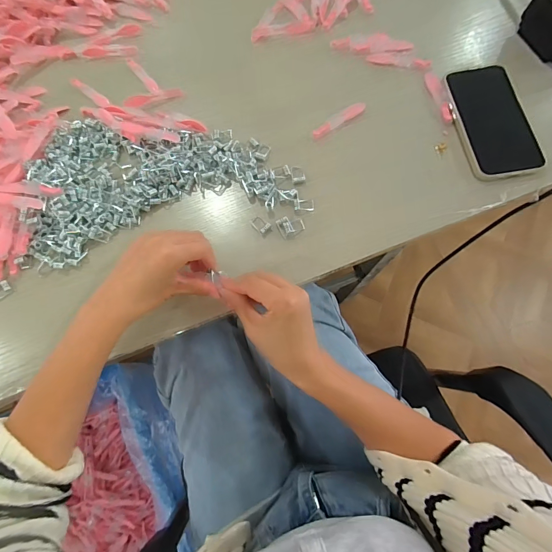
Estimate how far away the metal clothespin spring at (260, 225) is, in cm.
38.8
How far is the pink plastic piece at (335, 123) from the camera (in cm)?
42.0
